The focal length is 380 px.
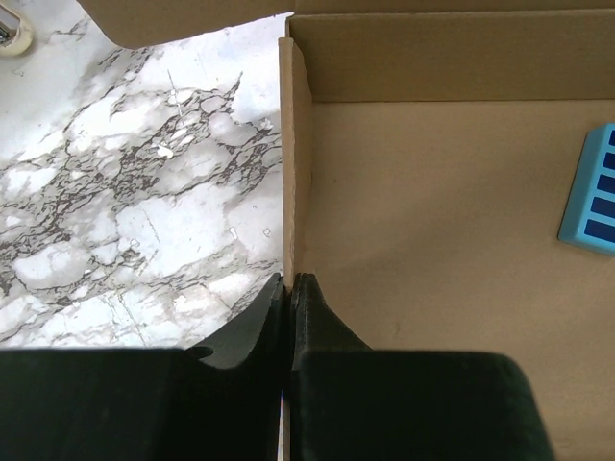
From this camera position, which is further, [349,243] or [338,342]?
[349,243]

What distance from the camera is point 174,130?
19.9 cm

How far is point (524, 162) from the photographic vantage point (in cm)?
18.7

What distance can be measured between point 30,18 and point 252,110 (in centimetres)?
13.5

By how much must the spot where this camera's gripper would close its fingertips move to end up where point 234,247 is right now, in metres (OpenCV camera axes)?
(-0.032, -0.012, 0.044)

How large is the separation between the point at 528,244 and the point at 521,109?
0.068 m

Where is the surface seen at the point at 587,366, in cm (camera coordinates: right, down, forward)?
(13.5, 6.4, 18.2)

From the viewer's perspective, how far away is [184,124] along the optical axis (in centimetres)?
19.9

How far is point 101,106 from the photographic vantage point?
0.201m

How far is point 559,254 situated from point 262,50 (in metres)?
0.185

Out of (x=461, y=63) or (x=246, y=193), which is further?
(x=246, y=193)

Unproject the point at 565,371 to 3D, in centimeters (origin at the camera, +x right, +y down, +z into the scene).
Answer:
(12.4, 6.6, 18.2)

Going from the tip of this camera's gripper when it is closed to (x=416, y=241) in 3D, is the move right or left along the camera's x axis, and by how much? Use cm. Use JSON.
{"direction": "right", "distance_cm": 6.0}

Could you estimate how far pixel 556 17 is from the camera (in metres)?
0.132

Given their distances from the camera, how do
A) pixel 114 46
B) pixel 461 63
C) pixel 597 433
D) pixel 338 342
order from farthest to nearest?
pixel 114 46
pixel 597 433
pixel 461 63
pixel 338 342

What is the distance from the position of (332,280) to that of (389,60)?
0.103 metres

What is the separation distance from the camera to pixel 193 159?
0.197 meters

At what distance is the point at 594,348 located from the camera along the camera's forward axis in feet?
0.598

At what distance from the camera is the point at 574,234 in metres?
0.175

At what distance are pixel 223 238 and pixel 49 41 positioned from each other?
147mm

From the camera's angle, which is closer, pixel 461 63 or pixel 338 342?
pixel 338 342

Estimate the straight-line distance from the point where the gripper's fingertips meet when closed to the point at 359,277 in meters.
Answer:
0.049

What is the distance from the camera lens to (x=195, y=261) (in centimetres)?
19.3

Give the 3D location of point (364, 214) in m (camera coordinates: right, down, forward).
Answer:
(0.027, -0.010, 0.188)

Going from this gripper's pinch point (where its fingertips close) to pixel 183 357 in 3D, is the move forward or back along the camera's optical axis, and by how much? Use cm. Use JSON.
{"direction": "back", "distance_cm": 11.6}

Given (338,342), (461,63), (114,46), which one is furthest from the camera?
(114,46)
